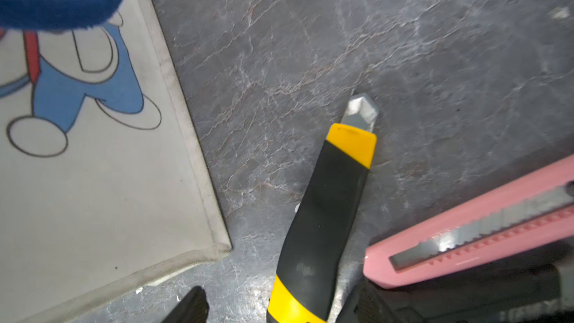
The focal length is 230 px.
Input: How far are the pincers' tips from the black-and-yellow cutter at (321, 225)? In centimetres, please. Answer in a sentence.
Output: The gap is 5.5 cm.
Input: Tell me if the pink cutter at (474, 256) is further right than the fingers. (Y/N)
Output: Y
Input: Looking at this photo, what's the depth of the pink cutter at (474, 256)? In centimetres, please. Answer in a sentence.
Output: It's roughly 11.7 cm from the lens.
